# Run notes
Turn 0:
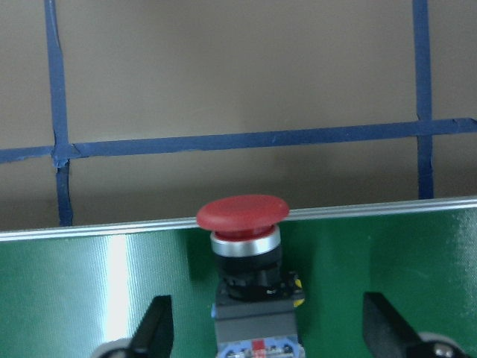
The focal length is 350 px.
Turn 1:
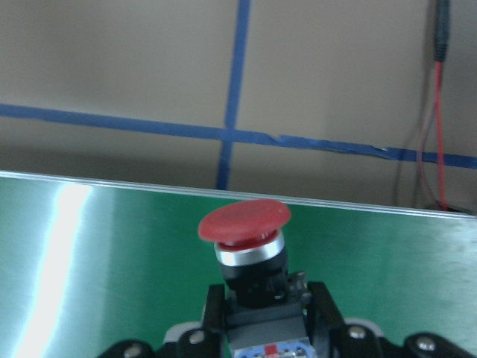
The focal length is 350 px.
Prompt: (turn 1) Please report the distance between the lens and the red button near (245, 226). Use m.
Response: 0.138 m

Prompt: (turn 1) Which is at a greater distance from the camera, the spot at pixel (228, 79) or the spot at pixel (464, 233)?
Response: The spot at pixel (228, 79)

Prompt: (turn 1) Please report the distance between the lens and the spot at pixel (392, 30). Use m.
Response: 0.280 m

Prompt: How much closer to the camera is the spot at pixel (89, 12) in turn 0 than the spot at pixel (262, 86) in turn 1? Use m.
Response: 0.052 m

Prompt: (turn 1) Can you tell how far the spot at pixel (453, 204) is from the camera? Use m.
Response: 0.297 m

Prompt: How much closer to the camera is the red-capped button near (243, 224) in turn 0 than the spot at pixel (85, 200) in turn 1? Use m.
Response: 0.076 m

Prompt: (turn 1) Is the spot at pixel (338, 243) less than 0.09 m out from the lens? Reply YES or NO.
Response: NO

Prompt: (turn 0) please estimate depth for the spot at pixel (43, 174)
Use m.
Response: 0.238 m

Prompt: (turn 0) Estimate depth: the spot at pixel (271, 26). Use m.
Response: 0.229 m

